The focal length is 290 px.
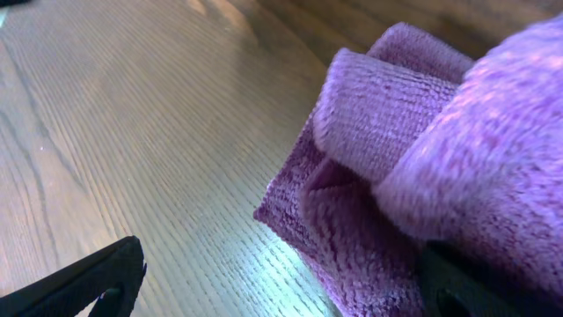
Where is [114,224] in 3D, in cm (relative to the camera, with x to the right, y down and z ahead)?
(-12.7, 5.3, 22.0)

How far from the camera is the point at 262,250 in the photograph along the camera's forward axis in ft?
0.495

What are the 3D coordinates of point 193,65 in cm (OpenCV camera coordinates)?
(-6.1, -6.5, 20.1)

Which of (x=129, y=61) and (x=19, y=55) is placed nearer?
(x=129, y=61)

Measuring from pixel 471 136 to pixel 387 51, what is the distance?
0.153ft

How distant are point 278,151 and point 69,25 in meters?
0.321

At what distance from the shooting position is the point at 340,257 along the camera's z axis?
0.088 meters

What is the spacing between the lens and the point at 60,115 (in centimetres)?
29.6

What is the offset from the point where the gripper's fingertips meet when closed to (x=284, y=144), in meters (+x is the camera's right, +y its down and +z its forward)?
(0.003, -0.041, 0.059)

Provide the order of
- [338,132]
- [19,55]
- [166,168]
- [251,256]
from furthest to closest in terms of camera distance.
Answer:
1. [19,55]
2. [166,168]
3. [251,256]
4. [338,132]

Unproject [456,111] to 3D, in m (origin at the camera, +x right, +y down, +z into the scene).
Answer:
(0.039, -0.010, 0.063)

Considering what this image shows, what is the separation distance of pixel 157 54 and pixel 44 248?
0.715 feet

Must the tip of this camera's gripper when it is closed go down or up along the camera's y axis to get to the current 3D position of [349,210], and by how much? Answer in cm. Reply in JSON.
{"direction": "up", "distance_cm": 1.8}

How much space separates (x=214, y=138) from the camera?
0.180 meters

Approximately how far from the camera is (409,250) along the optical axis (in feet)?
0.289

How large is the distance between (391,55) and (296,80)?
0.068m

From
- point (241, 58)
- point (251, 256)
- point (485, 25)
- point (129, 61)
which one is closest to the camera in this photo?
point (485, 25)

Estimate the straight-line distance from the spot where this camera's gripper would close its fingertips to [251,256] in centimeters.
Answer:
6.4

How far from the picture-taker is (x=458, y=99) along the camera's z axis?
64 mm

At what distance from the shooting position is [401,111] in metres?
0.070

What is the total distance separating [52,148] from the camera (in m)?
0.295

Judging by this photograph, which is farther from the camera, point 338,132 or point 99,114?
point 99,114

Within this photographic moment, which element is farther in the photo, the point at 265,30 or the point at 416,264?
the point at 265,30

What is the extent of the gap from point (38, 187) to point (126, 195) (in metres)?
0.158

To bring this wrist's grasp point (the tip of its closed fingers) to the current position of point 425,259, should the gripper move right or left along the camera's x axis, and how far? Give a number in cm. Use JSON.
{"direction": "right", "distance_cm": 4.3}

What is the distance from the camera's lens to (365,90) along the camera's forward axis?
74mm

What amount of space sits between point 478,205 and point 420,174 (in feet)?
0.045
